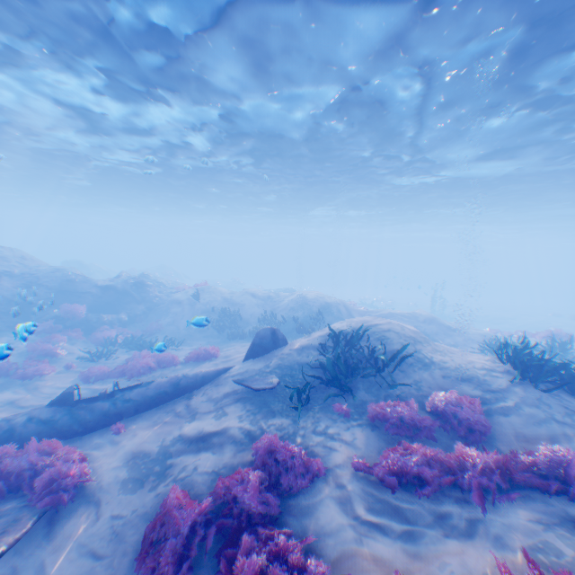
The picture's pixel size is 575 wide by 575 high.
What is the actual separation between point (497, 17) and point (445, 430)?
38.1 ft

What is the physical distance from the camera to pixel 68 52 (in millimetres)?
10766

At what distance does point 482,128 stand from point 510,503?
16.7 metres

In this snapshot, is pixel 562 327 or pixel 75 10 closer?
pixel 75 10

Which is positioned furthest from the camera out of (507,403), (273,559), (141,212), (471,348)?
(141,212)

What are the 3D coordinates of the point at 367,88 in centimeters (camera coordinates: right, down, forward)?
(333, -832, 1202)

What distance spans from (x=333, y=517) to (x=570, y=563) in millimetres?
3064

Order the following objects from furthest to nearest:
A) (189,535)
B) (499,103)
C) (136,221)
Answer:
1. (136,221)
2. (499,103)
3. (189,535)

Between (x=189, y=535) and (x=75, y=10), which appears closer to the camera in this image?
(x=189, y=535)

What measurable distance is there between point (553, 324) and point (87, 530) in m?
43.8

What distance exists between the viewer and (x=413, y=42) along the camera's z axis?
948 cm

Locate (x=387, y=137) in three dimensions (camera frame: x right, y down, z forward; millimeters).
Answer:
(5727, -8553, 16438)

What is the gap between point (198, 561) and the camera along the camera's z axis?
4570 millimetres

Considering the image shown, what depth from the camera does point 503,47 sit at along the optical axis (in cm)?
948

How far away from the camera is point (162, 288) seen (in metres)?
24.3

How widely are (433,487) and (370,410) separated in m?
1.98

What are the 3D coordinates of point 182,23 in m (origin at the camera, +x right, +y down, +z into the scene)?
(-3.35, -8.43, 9.20)

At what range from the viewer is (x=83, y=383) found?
1195 cm

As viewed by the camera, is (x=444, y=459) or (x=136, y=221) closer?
(x=444, y=459)

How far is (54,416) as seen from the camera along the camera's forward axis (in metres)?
8.09

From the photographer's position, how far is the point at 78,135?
18203mm

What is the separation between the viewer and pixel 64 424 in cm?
805

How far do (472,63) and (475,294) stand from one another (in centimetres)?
7707
